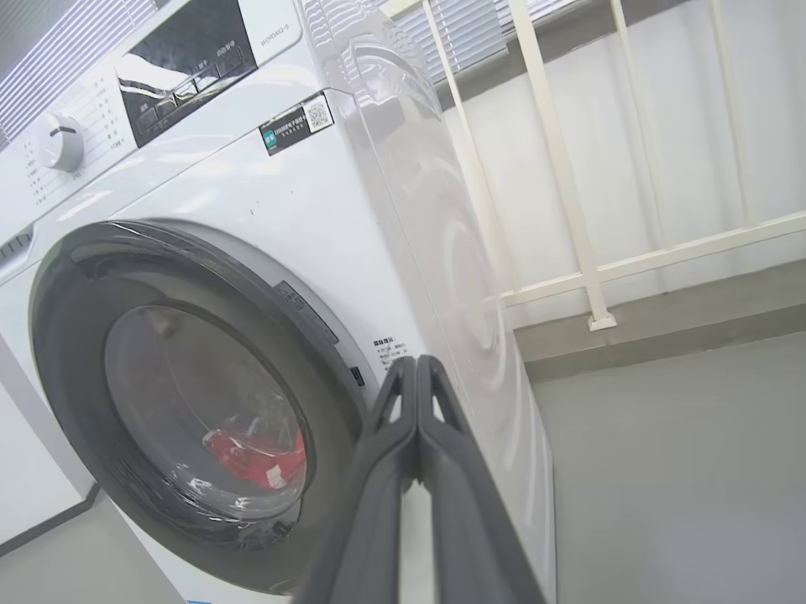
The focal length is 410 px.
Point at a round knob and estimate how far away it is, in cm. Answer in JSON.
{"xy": [58, 128], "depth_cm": 35.6}
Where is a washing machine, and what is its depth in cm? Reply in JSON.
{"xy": [215, 229], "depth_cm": 37.2}
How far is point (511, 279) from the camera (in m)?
1.286
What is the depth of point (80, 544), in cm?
137.8
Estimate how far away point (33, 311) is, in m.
0.446
